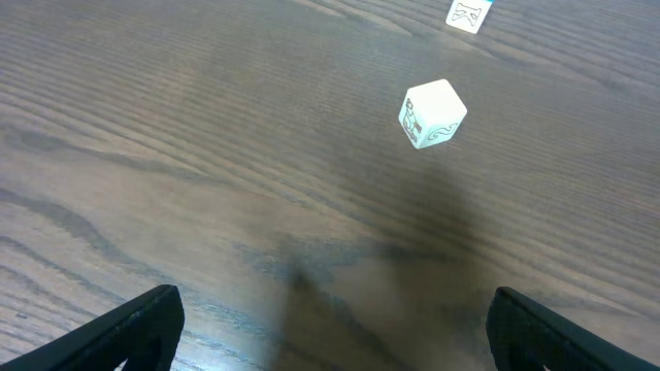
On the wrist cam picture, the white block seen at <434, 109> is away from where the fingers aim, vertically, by 2.3cm up.
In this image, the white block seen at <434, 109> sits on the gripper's right.
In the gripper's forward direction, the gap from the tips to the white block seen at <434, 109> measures 13.8cm.
